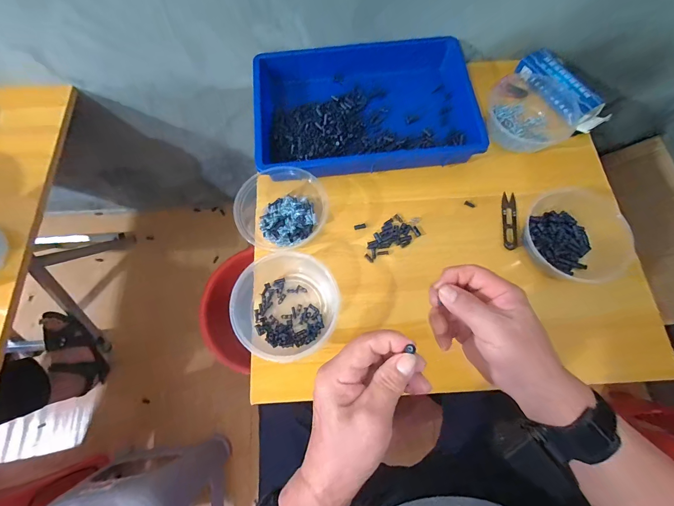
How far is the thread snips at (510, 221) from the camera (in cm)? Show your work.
Edges: (506, 193), (509, 250)
Real size ≈ 9.2 cm
Size in pixels = √((509 − 506)² + (250 − 193)²) = 57 px
Focal length ≈ 320 px
Distance = focal length × real size ÷ size in pixels = 320 × 9.2 ÷ 57 = 51.6 cm
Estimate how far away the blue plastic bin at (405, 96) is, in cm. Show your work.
Edges: (253, 121), (477, 100)
Real size ≈ 38.8 cm
Size in pixels = √((477 − 253)² + (121 − 100)²) = 225 px
Distance = focal length × real size ÷ size in pixels = 320 × 38.8 ÷ 225 = 55.2 cm
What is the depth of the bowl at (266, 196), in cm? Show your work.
Edges: (233, 208), (328, 208)
Real size ≈ 14.7 cm
Size in pixels = 328 − 233 = 95 px
Distance = focal length × real size ÷ size in pixels = 320 × 14.7 ÷ 95 = 49.5 cm
